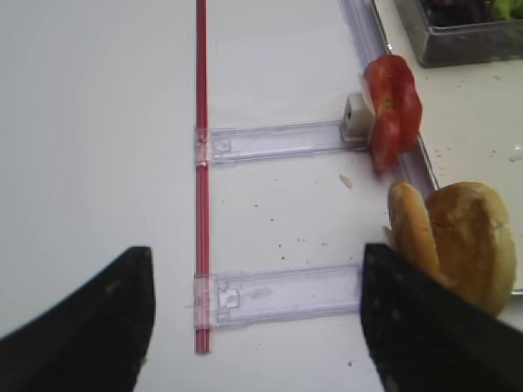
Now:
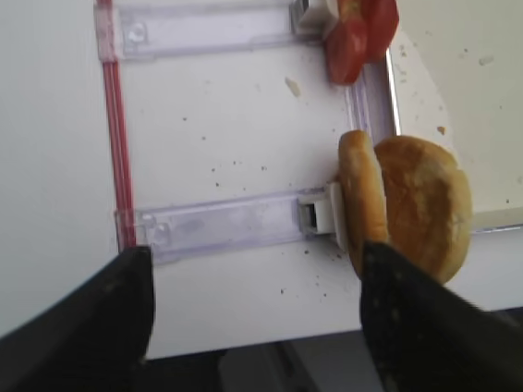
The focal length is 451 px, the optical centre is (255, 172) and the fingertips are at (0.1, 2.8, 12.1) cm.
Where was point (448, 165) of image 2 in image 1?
[480, 188]
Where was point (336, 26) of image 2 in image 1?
[375, 122]
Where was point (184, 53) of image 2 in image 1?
[258, 158]
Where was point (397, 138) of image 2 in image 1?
[437, 191]
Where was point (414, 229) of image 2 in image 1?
[464, 257]
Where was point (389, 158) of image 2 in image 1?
[434, 208]
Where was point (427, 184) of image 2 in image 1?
[467, 211]
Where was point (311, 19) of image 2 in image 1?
[356, 124]
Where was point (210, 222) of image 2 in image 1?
[277, 289]
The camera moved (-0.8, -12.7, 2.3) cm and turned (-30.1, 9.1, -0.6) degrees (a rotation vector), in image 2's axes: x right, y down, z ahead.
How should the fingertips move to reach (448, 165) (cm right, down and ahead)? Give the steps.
Same point in image 1: (480, 188)
Lens distortion: small
Without the rotation = (480, 188) rotated by (30.1, -9.1, 0.6) degrees = (418, -59)
Shift in y = -59 - 165 = -224 px
Pixels from centre = -59 - 172 = -231 px
Depth = (focal length · move down - pixels from centre · move ahead) / shift = (451 · (-12.7) - (-231) · 2.3) / (-224) = (-5727.7 - (-531.3)) / (-224) = -5196.4 / (-224) = 23.2 cm
Right of the camera = (x - centre x) · depth / focal length = (448 - 255) · 23.2 / 451 = 9.9 cm
Down from the camera = (y - centre y) · depth / focal length = (165 - 172) · 23.2 / 451 = -0.4 cm
From the fingertips = (right, down, depth) - fingertips = (9.9, -0.4, 23.2) - (0.1, 2.8, 12.1) = (9.8, -3.2, 11.1) cm
Between the fingers? no
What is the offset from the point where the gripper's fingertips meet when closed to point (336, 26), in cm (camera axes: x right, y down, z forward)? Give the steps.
Same point in image 1: (375, 122)
Lens distortion: small
Without the rotation = (375, 122) rotated by (30.1, -9.1, 0.6) degrees = (320, -153)
Shift in y = -153 - 26 = -179 px
Pixels from centre = -153 - 172 = -325 px
Depth = (focal length · move down - pixels from centre · move ahead) / shift = (451 · (-12.7) - (-325) · 2.3) / (-179) = (-5727.7 - (-747.5)) / (-179) = -4980.2 / (-179) = 27.8 cm
Right of the camera = (x - centre x) · depth / focal length = (336 - 255) · 27.8 / 451 = 5.0 cm
Down from the camera = (y - centre y) · depth / focal length = (26 - 172) · 27.8 / 451 = -9.0 cm
From the fingertips = (right, down, depth) - fingertips = (5.0, -9.0, 27.8) - (0.1, 2.8, 12.1) = (4.9, -11.8, 15.7) cm
Between the fingers? no
